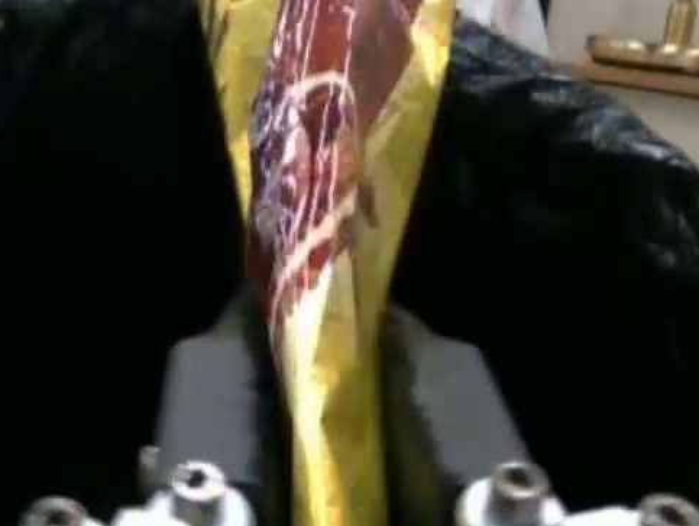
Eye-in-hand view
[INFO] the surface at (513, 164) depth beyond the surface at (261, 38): 0.067 m
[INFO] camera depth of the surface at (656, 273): 0.182 m
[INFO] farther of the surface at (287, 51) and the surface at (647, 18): the surface at (647, 18)
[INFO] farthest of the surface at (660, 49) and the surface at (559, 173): the surface at (660, 49)
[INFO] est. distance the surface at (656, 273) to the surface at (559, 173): 0.029 m
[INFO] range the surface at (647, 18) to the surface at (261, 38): 1.335 m
